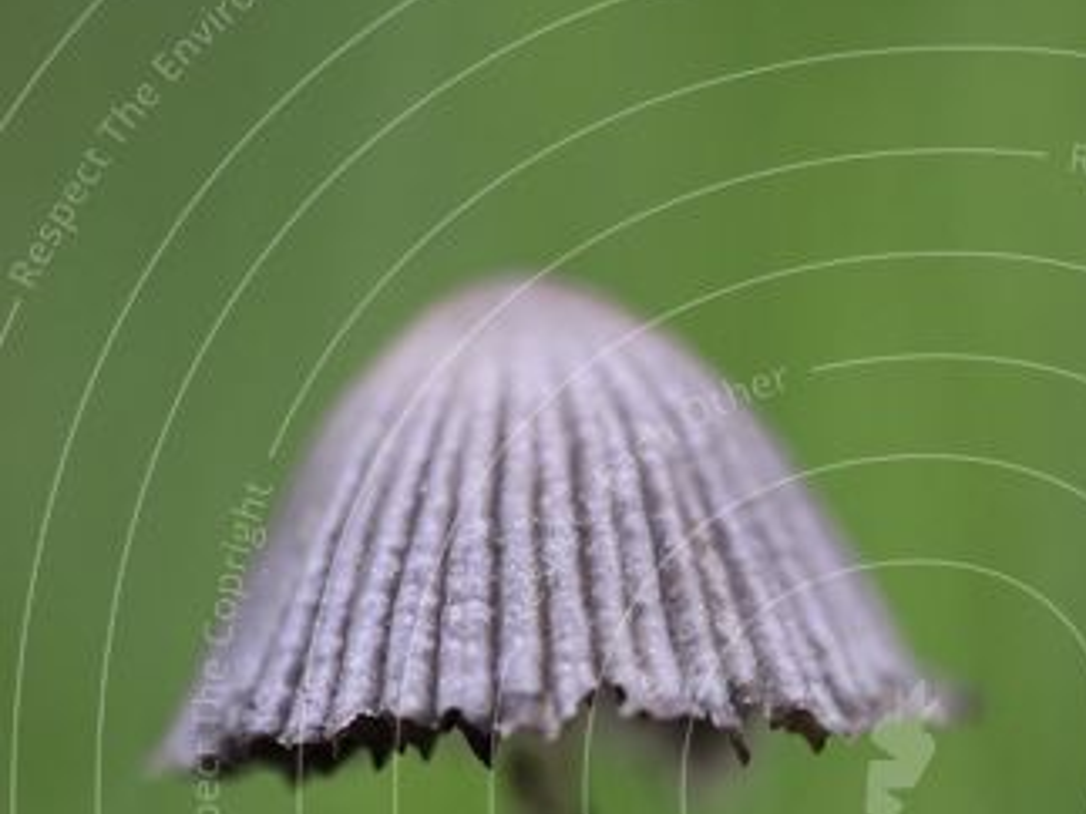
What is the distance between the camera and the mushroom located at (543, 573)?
About 10.0 cm.
